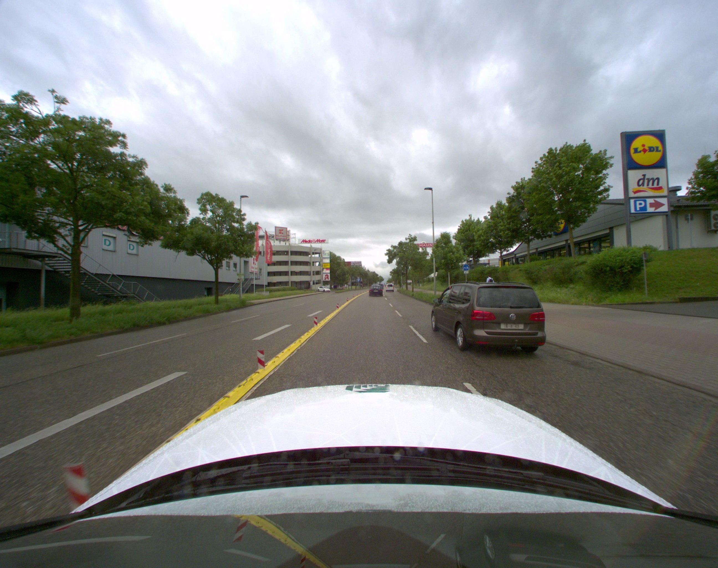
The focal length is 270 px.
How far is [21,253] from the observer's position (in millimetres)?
19249

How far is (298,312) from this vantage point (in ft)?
53.5

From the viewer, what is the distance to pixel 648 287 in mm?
14519

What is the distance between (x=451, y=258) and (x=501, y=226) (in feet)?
76.7

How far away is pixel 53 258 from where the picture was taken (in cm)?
2160

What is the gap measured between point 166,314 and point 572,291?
23.7 m

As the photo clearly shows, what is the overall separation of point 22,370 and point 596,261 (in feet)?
75.4

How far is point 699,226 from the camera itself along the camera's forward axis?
70.3 feet

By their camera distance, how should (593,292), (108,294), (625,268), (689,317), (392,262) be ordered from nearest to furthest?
(689,317) → (625,268) → (593,292) → (108,294) → (392,262)

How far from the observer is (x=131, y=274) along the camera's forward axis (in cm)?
2883

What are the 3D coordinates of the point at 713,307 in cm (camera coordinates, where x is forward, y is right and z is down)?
(1088, 1415, 100)

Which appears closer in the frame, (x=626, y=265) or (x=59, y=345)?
(x=59, y=345)

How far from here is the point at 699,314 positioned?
9.65 m

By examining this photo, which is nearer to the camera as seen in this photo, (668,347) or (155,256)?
(668,347)

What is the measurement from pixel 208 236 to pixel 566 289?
2506 cm

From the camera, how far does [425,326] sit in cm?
971

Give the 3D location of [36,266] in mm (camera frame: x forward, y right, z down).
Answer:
(20403, -24911, -1150)

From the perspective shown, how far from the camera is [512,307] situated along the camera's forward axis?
5609 millimetres

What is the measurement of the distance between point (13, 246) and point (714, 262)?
46.3 m

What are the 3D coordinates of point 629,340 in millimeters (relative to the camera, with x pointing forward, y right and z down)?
(6732, 6654, 1440)

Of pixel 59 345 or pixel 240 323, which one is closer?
pixel 59 345

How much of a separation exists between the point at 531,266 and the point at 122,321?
28.6m

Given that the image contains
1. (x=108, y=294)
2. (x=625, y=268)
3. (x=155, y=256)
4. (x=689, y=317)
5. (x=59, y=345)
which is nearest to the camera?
(x=59, y=345)
